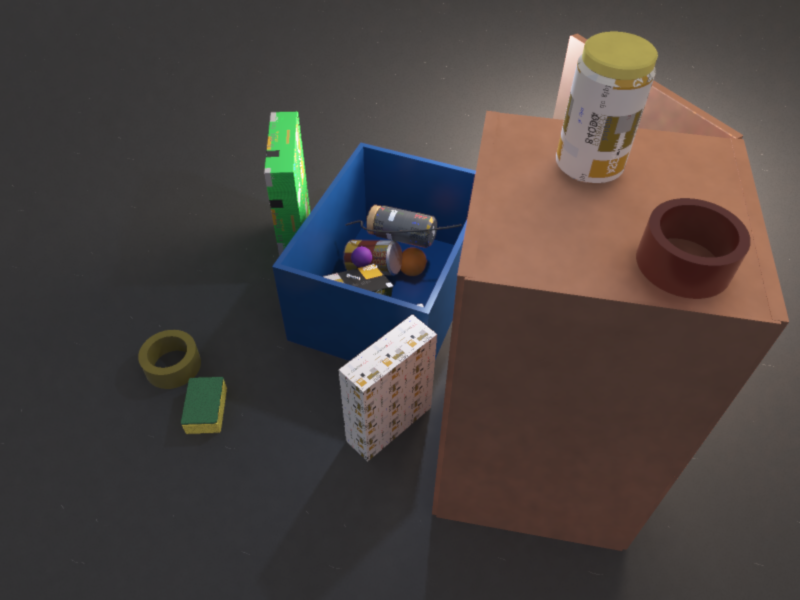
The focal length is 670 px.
distance camera to the box at x=286, y=177: 1.26 meters
direct distance the box at x=286, y=177–the sponge at x=204, y=405: 0.45 meters
the can at x=380, y=253 distance to camera: 1.40 meters
the jar at x=401, y=223–the can at x=380, y=253 distance: 0.08 meters
the sponge at x=204, y=405 camera depth: 1.23 meters
distance from camera to the spot at pixel x=389, y=33: 2.21 meters
the jar at x=401, y=223 distance to camera: 1.39 meters
